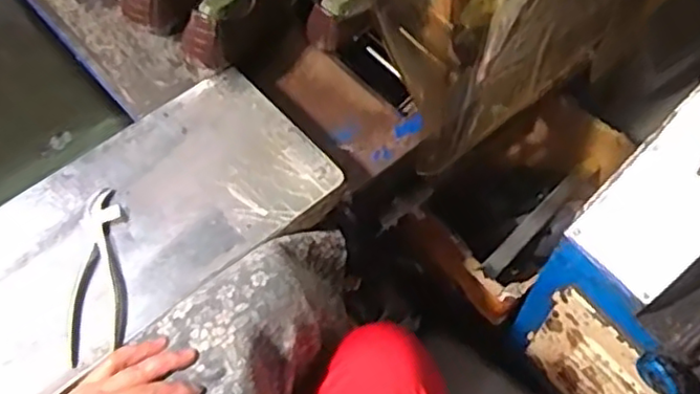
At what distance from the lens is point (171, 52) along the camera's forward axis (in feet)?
2.823

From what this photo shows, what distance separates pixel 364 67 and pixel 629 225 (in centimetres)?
74.8

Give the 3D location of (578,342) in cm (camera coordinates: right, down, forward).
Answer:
(32.5, 20.6, 97.2)

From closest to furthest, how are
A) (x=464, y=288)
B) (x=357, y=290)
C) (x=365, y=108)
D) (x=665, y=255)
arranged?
1. (x=665, y=255)
2. (x=365, y=108)
3. (x=357, y=290)
4. (x=464, y=288)

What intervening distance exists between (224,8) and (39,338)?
16.16 inches

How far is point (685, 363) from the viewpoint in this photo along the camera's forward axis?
799 millimetres

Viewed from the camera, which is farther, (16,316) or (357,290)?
(357,290)

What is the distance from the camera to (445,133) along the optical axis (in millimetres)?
837

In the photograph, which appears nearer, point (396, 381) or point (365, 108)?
point (396, 381)

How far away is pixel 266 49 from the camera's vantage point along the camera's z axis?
89.3 centimetres

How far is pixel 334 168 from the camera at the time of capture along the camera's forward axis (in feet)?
2.508

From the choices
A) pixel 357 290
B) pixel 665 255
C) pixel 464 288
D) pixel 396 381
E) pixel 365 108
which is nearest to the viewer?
pixel 396 381

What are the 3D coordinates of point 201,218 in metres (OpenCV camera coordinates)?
(-0.160, 0.023, 0.737)

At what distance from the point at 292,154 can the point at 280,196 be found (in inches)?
2.23

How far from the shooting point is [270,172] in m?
0.759

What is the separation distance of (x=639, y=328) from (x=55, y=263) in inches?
26.82

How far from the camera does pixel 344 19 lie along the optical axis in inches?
35.84

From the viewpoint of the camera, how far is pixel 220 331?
604 mm

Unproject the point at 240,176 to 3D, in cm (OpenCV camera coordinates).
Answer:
(-12.1, -2.3, 75.6)

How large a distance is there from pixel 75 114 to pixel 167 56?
13.2cm

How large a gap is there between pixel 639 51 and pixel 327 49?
647 millimetres

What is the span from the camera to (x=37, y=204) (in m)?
0.746

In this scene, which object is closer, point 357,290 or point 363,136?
point 363,136
